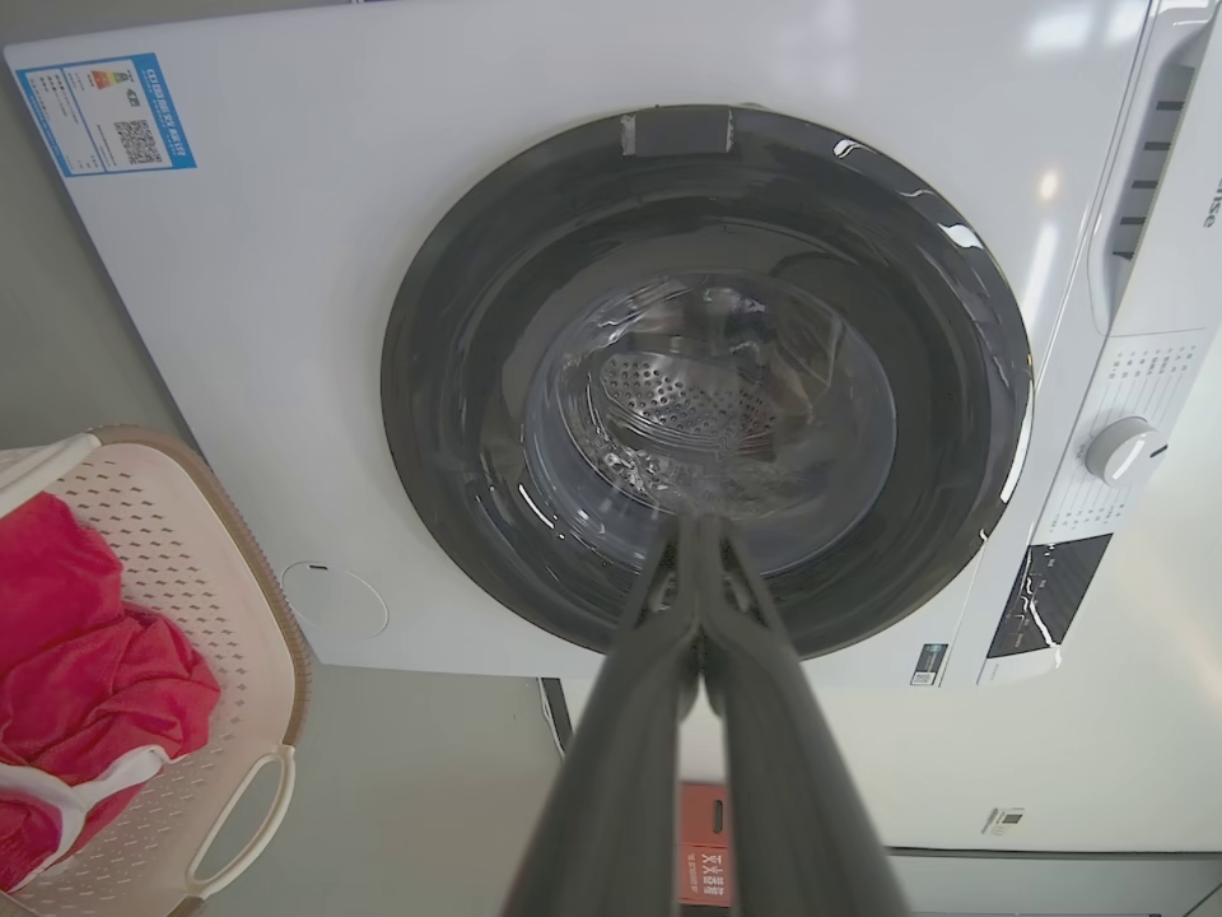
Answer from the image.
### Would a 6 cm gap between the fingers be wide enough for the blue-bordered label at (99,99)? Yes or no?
No

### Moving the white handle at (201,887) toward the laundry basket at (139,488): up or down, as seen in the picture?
up

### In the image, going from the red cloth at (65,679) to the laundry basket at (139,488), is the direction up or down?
up

